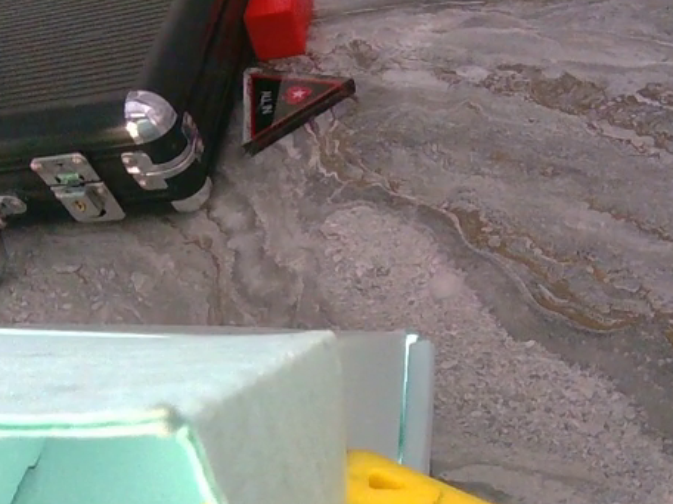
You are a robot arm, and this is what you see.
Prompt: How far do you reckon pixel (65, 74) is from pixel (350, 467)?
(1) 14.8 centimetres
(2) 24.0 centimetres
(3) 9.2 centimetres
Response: 2

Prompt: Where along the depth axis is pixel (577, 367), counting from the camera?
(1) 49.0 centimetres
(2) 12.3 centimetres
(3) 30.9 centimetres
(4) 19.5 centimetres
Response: 4

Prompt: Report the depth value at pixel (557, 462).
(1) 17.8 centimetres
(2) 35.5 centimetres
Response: 1

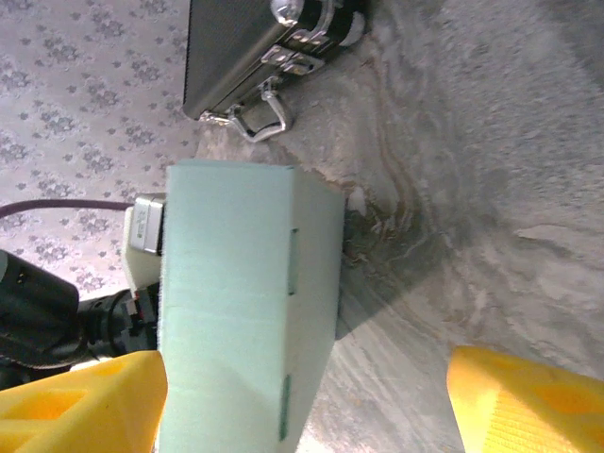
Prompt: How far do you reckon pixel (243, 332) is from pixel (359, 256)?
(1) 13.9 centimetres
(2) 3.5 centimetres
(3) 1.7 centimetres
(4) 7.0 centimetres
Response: 1

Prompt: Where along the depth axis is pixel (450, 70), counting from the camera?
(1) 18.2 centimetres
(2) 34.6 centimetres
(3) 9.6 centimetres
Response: 1

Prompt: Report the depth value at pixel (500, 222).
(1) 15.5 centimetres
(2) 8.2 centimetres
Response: 1

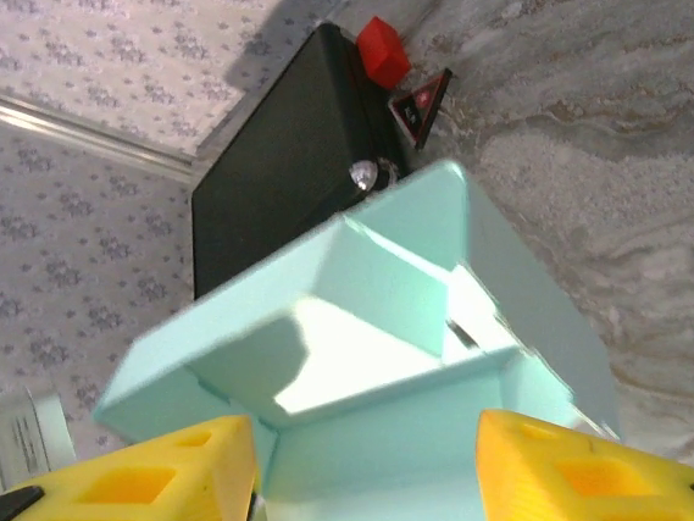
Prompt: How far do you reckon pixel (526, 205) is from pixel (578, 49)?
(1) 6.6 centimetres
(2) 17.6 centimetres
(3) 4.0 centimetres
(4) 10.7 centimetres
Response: 4

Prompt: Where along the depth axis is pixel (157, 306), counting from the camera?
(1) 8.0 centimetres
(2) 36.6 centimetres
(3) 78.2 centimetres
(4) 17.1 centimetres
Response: 3

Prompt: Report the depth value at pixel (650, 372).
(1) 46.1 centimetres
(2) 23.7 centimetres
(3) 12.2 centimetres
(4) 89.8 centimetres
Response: 2

